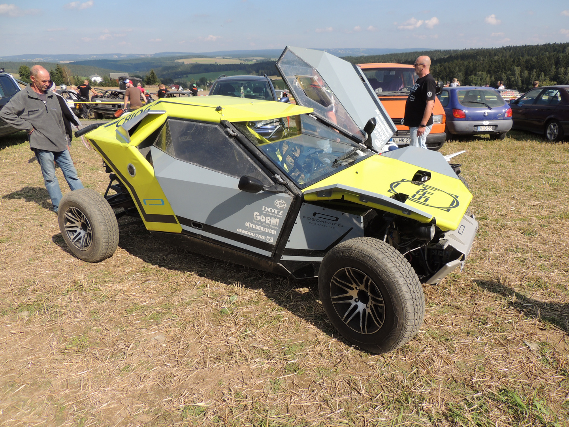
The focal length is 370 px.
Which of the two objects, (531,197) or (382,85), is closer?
(531,197)

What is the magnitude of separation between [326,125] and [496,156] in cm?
631

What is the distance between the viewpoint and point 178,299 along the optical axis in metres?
3.40

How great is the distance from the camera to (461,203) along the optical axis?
2779 mm

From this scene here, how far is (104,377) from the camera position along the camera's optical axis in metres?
2.50

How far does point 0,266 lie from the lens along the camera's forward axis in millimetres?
3990

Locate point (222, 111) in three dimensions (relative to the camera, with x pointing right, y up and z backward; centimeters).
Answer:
(-55, 91, -326)

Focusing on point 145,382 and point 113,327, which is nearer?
point 145,382

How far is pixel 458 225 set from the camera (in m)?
2.52

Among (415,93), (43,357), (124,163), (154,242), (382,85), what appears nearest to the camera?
(43,357)

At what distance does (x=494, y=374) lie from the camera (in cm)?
249

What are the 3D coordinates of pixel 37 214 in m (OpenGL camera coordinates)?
(-3.70, -0.01, -5.50)

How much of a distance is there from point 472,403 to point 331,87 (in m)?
3.37

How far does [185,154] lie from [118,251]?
1803 mm

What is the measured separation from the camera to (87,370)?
256cm

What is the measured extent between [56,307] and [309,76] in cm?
351

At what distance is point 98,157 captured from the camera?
29.9 feet

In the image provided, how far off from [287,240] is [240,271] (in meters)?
1.10

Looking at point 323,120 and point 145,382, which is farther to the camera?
point 323,120

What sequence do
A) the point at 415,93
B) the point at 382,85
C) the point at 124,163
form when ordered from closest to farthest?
1. the point at 124,163
2. the point at 415,93
3. the point at 382,85

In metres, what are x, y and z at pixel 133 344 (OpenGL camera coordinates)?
(-1.16, -1.01, -2.82)

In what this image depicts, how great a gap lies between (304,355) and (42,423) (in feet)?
5.51

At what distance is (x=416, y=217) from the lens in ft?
7.94
